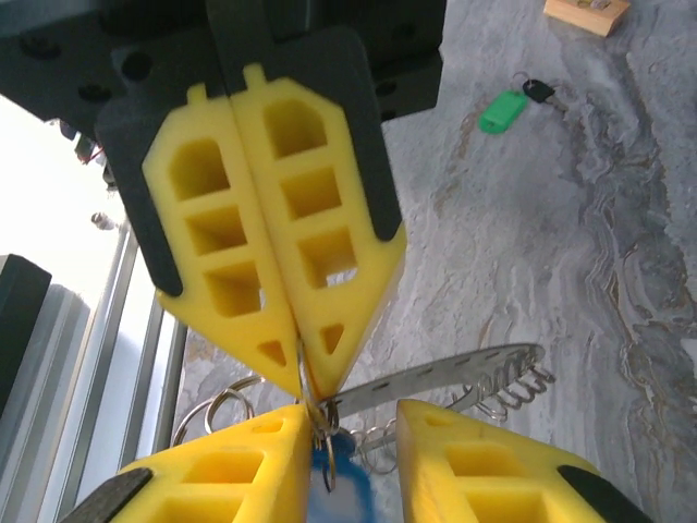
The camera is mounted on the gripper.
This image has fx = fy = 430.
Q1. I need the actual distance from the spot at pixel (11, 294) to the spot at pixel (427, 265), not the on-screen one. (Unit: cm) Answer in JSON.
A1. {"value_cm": 25.6}

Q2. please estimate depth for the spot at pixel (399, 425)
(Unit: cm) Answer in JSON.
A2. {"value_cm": 8.7}

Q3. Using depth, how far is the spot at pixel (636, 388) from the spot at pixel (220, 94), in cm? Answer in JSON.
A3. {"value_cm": 24.5}

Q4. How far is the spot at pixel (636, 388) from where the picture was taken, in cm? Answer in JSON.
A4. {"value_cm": 22.0}

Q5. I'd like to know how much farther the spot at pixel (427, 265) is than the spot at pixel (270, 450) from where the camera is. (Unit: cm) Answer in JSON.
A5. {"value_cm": 19.9}

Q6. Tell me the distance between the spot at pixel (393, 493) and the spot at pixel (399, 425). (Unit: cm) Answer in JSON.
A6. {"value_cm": 14.9}

